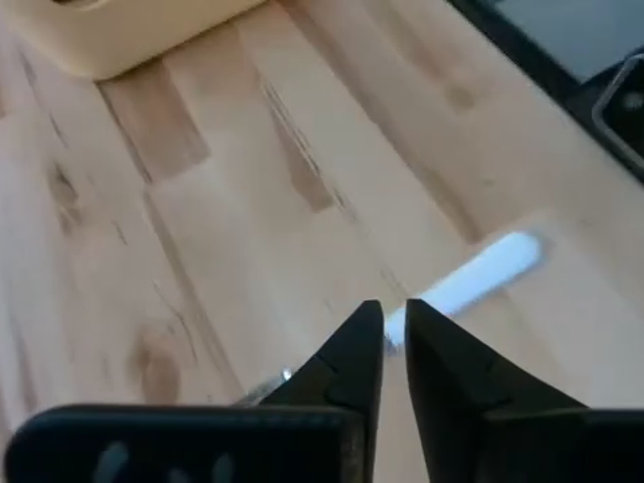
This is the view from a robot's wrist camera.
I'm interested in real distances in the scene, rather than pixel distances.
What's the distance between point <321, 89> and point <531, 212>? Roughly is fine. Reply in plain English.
Looks like 14 centimeters.
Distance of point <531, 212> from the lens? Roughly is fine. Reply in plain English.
About 21 centimeters.
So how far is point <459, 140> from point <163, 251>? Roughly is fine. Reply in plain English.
~17 centimeters
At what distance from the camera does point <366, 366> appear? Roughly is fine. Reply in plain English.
7 centimeters.
